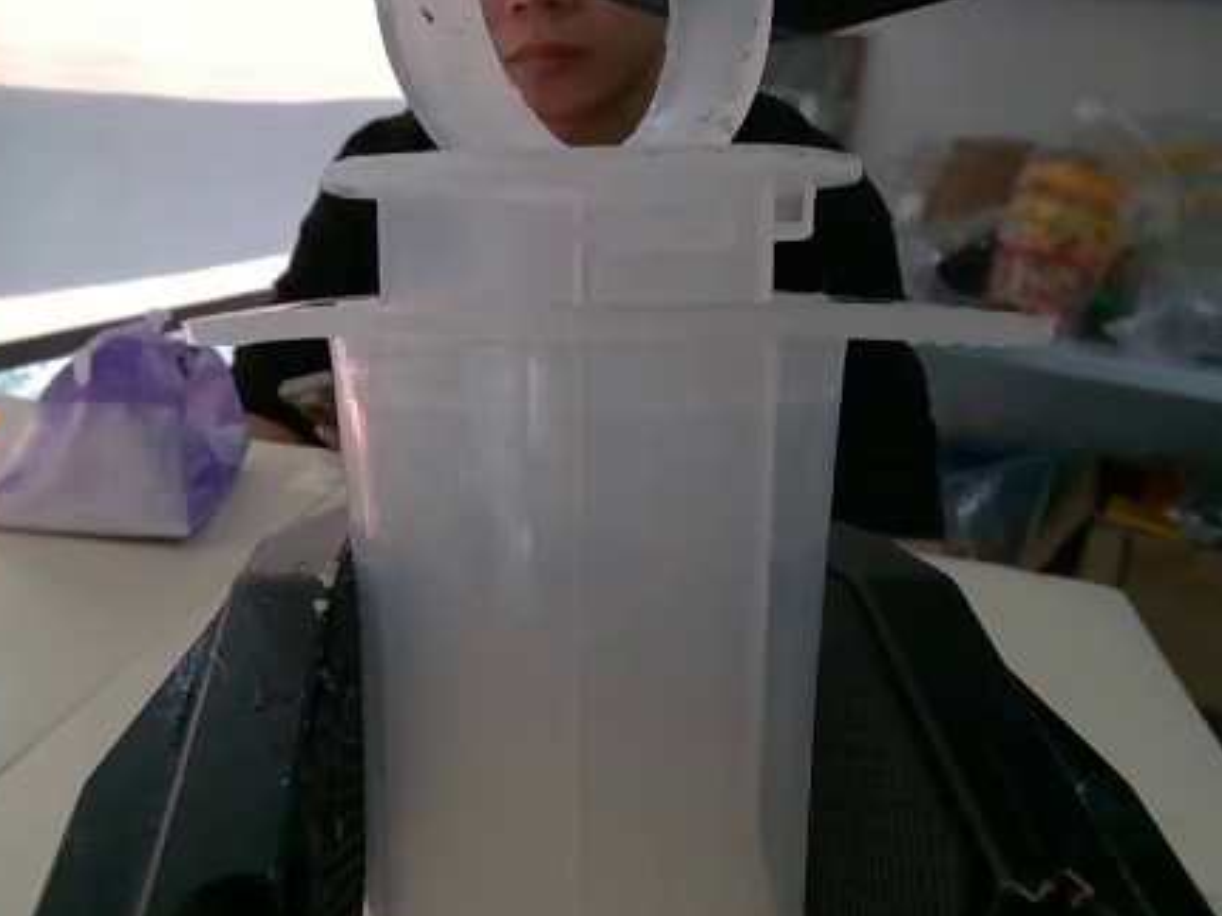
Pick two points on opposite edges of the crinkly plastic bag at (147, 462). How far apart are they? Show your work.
Physical size ≈ 9.7 cm
Edges: (41, 403), (219, 502)
Size in the image = √((219 − 41)² + (502 − 403)²) = 204 px
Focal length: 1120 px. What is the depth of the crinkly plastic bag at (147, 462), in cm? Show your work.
Distance = focal length × physical size / size in the image = 1120 × 9.7 / 204 = 53.3 cm
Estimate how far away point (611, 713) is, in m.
0.077
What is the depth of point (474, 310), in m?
0.072
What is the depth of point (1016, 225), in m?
1.400
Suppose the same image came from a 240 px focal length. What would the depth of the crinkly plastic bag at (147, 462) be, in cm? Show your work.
Distance = focal length × physical size / size in the image = 240 × 9.7 / 204 = 11.4 cm
